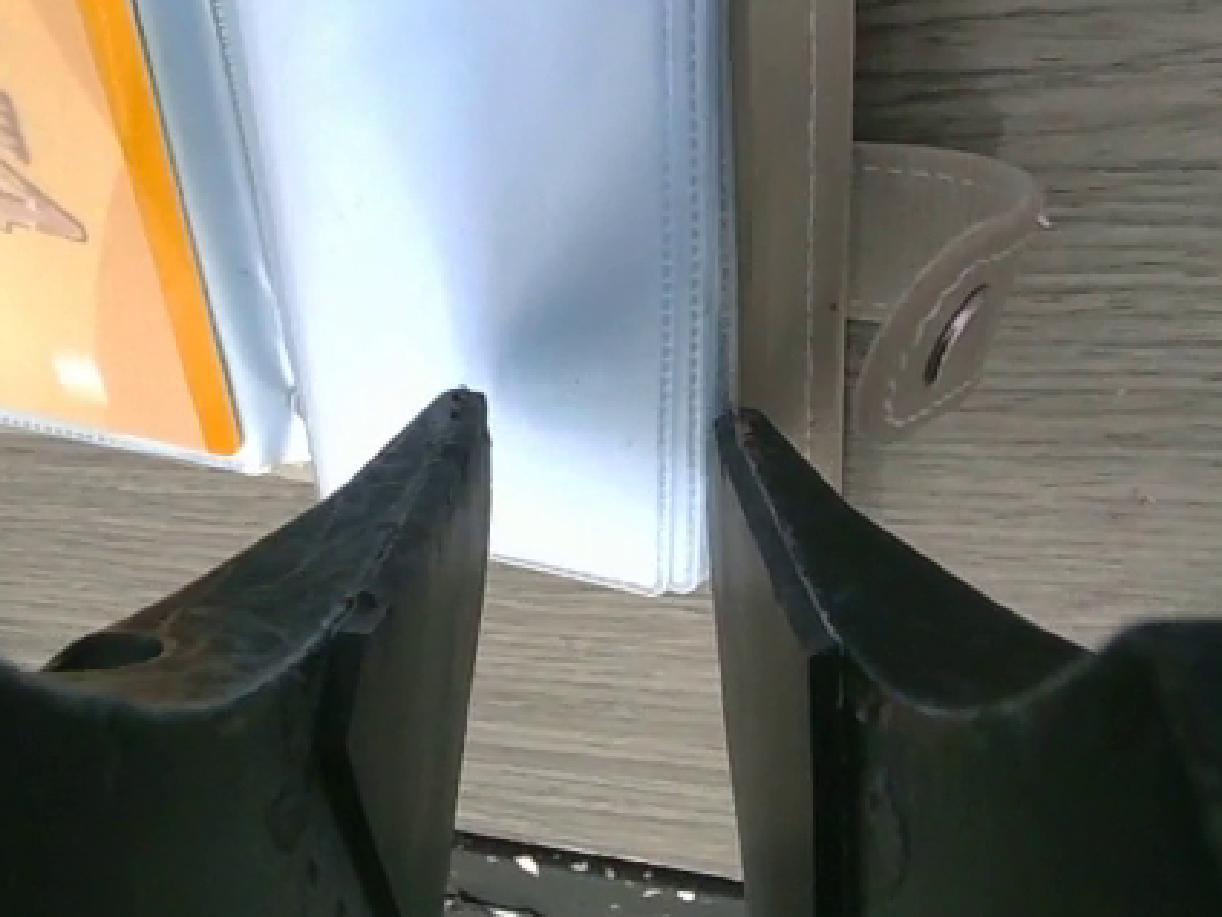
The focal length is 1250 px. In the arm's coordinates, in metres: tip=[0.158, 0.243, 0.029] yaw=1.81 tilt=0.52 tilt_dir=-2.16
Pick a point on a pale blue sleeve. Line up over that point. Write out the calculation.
Pale blue sleeve: at (471, 148)
Spot straight below the gripper: (607, 419)
Offset right in the image ≈ -0.016 m
Offset up in the image ≈ 0.034 m
Image right, in the arm's axes = (cos(yaw), sin(yaw)) = (cos(1.81), sin(1.81)) = (-0.237, 0.972)
Image up, in the arm's axes = (-sin(yaw), cos(yaw)) = (-0.972, -0.237)
Move = offset right × image right + offset up × image up = -0.016 × (-0.237, 0.972) + 0.034 × (-0.972, -0.237) = (-0.029, -0.024) m
Target = tip + move = (0.158, 0.243) + (-0.029, -0.024) = (0.129, 0.219) m
Length of the move = √((-0.029)² + (-0.024)²) = 0.038 m
Lined up before moving (within 0.02 m)? 0.038 ≥ 0.02, so no
